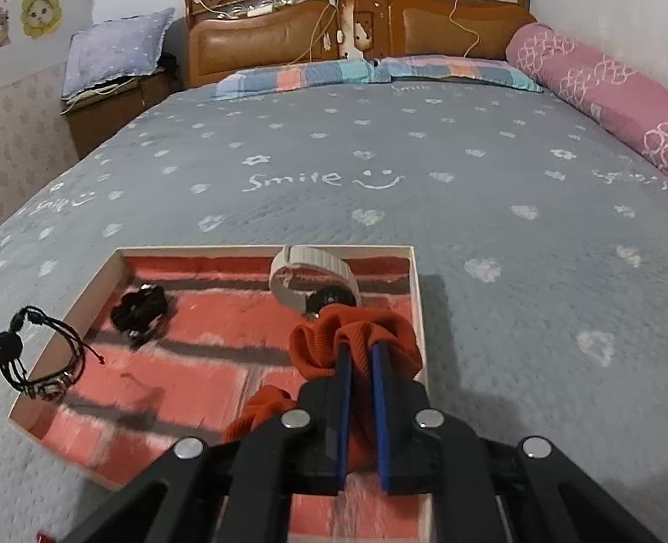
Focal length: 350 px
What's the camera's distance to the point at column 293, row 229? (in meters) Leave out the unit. 0.405
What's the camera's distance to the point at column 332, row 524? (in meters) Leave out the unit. 0.163
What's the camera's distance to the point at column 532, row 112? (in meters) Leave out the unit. 0.783
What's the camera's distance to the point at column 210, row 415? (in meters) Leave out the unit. 0.225
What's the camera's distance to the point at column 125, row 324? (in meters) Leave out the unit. 0.276
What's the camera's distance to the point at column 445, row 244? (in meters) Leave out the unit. 0.358
